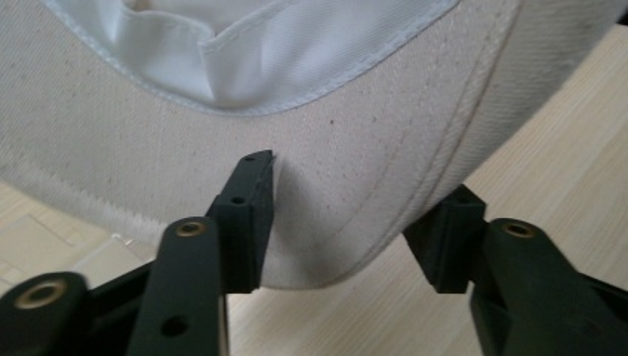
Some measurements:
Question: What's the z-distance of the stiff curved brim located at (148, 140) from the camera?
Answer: 5in

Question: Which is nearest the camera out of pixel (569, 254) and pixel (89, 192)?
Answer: Pixel (89, 192)

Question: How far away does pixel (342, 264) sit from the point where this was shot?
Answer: 4in

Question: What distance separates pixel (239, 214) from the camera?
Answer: 3in

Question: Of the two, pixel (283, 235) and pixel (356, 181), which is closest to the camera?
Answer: Pixel (356, 181)

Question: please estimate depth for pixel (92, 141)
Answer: 5in

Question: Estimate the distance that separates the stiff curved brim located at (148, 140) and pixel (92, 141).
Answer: 1in

